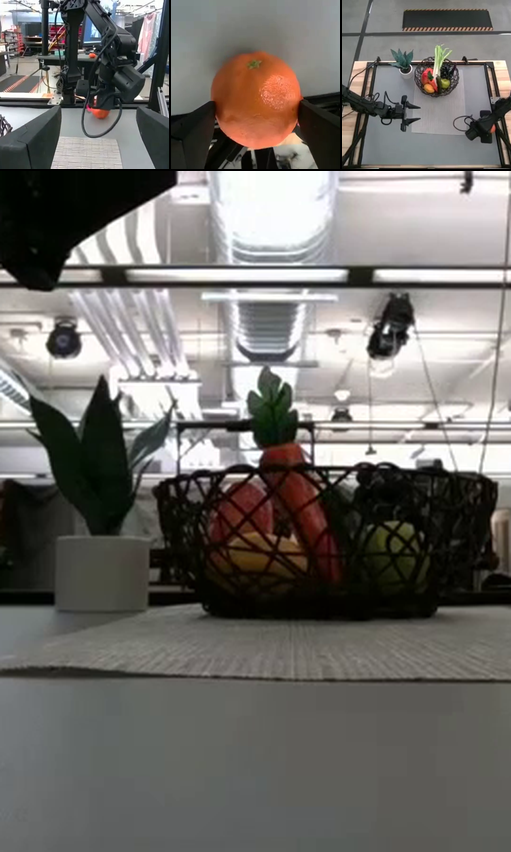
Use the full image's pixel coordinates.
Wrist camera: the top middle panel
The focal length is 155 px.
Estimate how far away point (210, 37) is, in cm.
11.3
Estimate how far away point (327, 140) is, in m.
0.074
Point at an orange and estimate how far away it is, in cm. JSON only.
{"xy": [256, 98], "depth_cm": 8.9}
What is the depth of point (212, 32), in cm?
11.0
